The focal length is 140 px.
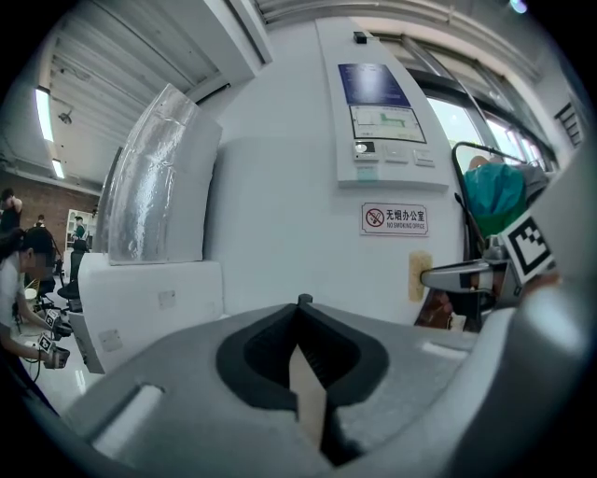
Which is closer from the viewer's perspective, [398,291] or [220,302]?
[398,291]

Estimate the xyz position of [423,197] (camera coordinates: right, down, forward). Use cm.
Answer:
(46.3, -14.1, 40.5)

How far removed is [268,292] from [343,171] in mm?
523

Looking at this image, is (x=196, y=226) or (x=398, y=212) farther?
(x=196, y=226)

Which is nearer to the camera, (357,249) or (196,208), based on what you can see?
(357,249)

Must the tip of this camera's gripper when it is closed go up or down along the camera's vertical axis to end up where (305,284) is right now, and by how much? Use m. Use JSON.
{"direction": "down", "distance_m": 0.118}

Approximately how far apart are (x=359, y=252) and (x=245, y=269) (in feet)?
1.440

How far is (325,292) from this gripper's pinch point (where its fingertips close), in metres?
0.394

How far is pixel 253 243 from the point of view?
21.70 inches

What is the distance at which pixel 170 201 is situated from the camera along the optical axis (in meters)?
0.395

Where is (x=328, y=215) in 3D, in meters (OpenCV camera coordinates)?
(0.111, -0.074, 0.493)

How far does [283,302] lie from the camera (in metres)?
0.496

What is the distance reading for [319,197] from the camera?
19.97 inches

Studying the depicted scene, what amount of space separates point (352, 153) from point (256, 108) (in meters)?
0.673

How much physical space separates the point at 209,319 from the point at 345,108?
1056 millimetres

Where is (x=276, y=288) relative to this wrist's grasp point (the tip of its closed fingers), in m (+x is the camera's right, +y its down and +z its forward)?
(-0.087, 0.146, 0.398)

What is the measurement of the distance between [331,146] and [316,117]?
0.645 ft

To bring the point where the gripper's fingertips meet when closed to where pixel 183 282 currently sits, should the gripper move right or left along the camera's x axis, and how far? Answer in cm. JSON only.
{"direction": "left", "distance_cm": 40.0}

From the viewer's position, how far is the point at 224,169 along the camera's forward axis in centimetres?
64.3

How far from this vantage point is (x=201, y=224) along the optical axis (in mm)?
533

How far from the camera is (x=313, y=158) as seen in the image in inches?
20.72

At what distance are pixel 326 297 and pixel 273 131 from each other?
0.772 m

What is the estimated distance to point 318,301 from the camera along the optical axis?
46.8 centimetres

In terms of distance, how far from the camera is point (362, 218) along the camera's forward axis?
0.463 m

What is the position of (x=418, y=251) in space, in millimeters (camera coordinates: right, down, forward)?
(417, 54, 399)
